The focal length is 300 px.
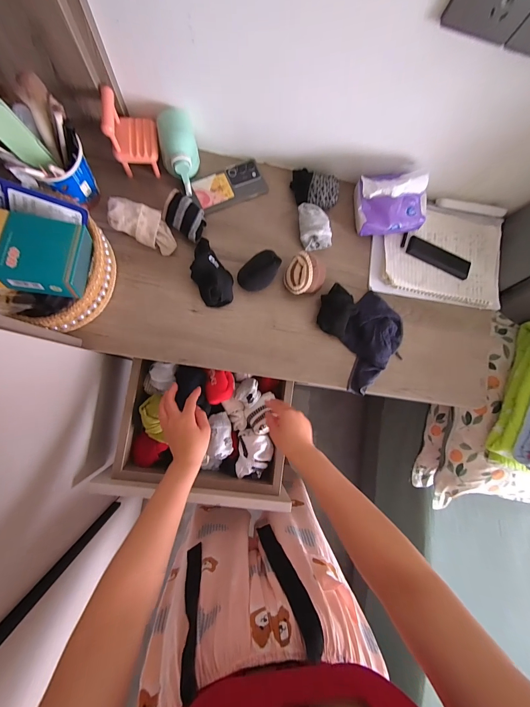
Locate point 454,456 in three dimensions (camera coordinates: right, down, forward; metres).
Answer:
(0.438, 0.238, 0.685)

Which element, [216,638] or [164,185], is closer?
[216,638]

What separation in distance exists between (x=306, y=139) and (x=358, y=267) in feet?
0.836

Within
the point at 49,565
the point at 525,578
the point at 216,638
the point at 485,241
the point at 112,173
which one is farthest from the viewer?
the point at 525,578

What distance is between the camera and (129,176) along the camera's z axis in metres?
0.553

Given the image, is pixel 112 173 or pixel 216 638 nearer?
pixel 216 638

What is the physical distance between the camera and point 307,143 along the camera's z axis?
551 millimetres

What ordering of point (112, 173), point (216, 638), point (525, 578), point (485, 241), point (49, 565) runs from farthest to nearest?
1. point (525, 578)
2. point (485, 241)
3. point (112, 173)
4. point (49, 565)
5. point (216, 638)

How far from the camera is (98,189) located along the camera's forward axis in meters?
0.538

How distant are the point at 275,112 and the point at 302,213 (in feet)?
0.573

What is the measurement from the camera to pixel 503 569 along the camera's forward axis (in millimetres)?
790

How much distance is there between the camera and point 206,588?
0.473 meters

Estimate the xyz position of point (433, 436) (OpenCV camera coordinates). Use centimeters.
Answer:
(43.7, 21.5, 77.0)

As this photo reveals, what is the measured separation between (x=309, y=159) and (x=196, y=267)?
301 mm

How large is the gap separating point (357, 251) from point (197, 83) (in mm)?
404

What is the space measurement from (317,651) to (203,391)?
0.410 m

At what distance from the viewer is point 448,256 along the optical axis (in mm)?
610

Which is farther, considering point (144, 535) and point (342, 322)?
point (342, 322)

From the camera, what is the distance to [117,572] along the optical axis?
1.150 feet

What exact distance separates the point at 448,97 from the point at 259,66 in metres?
0.317

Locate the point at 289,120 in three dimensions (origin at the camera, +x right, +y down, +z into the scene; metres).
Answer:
(0.043, -0.417, 0.531)

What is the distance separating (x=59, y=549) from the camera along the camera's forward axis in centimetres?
50.9

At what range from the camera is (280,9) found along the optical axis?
439 millimetres
